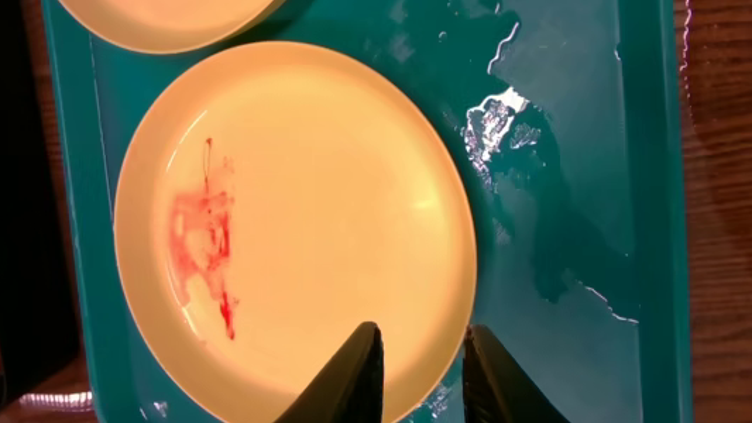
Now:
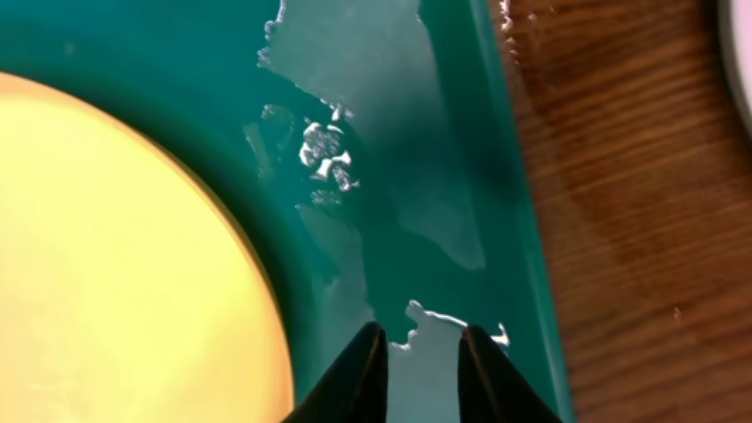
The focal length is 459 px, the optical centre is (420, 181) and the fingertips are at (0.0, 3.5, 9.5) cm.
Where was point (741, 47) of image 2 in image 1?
out of view
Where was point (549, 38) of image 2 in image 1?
[719, 81]
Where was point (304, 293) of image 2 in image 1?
[489, 240]
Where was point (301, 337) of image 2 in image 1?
[484, 272]
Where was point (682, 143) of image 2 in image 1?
out of view
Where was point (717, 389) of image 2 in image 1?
out of view
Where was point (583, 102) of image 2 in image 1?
[740, 135]
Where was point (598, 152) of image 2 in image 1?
[748, 178]
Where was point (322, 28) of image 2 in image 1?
[541, 51]
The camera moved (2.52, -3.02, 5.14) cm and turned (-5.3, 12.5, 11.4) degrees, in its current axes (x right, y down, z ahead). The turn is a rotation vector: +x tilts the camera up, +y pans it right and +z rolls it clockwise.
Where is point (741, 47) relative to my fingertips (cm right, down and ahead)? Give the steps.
Same point in image 1: out of view, so can't triangulate
Depth ≈ 12.7 cm
Right of the camera ≈ 9.0 cm
Down from the camera ≈ -3.8 cm
Offset = (right, down, depth) − fingertips = (9.0, -3.8, 12.7) − (0.0, 3.5, 9.5) = (9.0, -7.3, 3.2) cm
Between the fingers? no
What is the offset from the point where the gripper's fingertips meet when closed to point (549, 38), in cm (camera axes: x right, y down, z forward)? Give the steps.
Same point in image 1: (719, 81)
Lens distortion: small
Corrected for the turn = (719, 81) rotated by (5.3, -12.5, -11.4) degrees = (572, 4)
Parallax in y = 4 − 38 = -34 px
Pixels from centre = 4 − 181 = -177 px
Depth = (focal length × move down − pixels from centre × move ahead) / parallax = (459 × (-3.02) − (-177) × 5.14) / (-34) = (-1386.18 − (-909.78)) / (-34) = -476.4 / (-34) = 14.0 cm
Right of the camera = (x − centre x) × depth / focal length = (549 − 420) × 14.0 / 459 = 3.9 cm
Down from the camera = (y − centre y) × depth / focal length = (38 − 181) × 14.0 / 459 = -4.4 cm
Offset = (right, down, depth) − fingertips = (3.9, -4.4, 14.0) − (0.0, 3.5, 9.5) = (3.9, -7.9, 4.5) cm
Between the fingers? no
